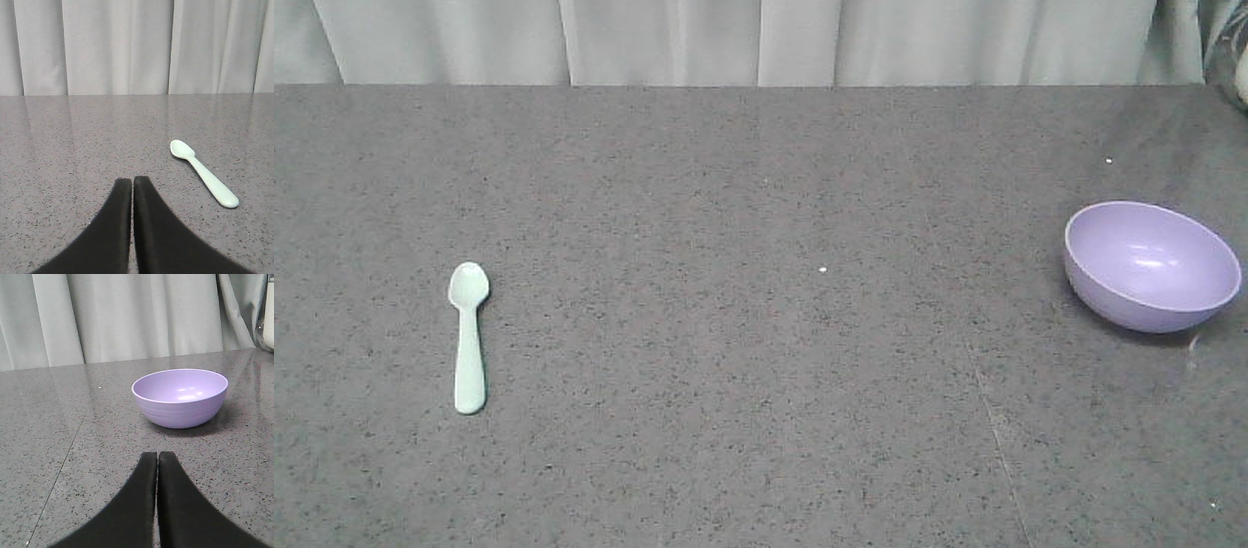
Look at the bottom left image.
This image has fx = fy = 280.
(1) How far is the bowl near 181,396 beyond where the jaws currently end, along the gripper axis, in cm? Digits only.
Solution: 32.1
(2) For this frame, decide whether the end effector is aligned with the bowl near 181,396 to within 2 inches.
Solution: No.
